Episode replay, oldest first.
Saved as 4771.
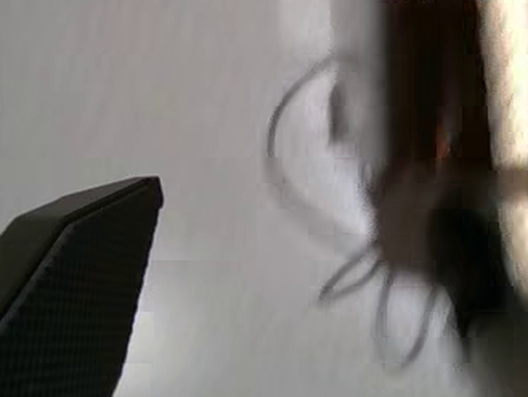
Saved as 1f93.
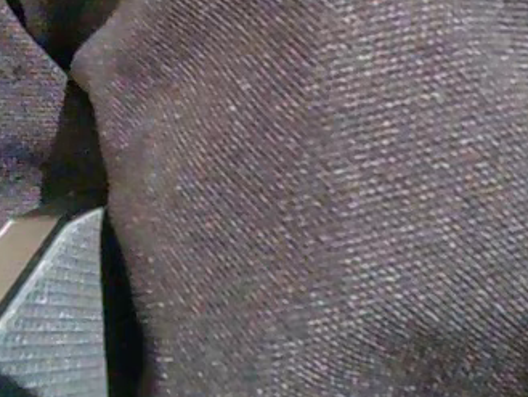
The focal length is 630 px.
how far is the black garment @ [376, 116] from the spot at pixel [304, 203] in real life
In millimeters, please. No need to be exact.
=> Straight line: 15 mm.
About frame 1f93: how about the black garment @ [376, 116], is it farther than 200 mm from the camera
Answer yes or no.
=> No
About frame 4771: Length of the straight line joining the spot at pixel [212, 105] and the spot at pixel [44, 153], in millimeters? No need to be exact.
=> ~171 mm
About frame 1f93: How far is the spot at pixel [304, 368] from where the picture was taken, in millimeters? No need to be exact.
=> 83 mm from the camera.
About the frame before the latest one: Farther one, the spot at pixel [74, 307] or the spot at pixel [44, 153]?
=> The spot at pixel [44, 153], it's more distant.
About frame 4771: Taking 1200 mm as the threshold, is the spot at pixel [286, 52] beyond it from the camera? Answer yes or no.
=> No
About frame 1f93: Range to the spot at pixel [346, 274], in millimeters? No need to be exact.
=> The spot at pixel [346, 274] sits about 79 mm away.
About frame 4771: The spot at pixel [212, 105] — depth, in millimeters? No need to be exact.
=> Its depth is about 584 mm.
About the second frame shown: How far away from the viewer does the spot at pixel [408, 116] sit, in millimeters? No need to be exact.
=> About 75 mm from the camera.
